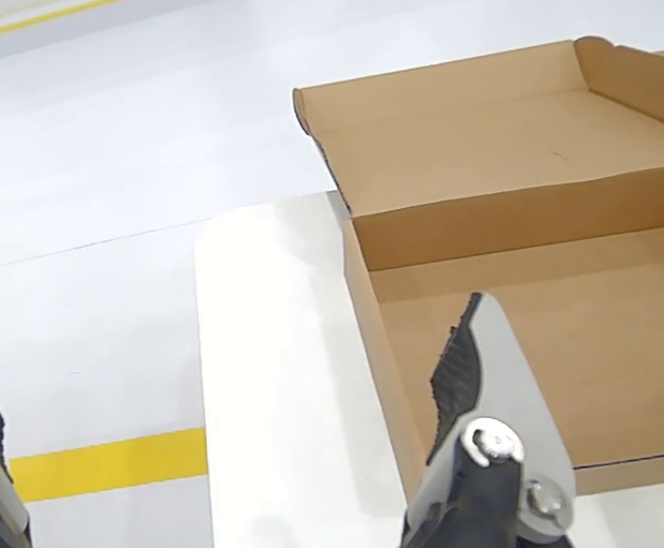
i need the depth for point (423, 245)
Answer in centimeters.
It's roughly 48 centimeters from the lens.
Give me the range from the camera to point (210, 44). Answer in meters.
It's 1.97 meters away.
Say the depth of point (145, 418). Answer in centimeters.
Roughly 105 centimeters.
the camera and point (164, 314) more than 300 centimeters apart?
No.
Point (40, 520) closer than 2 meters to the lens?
Yes.
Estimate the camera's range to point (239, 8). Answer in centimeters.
Around 214 centimeters.
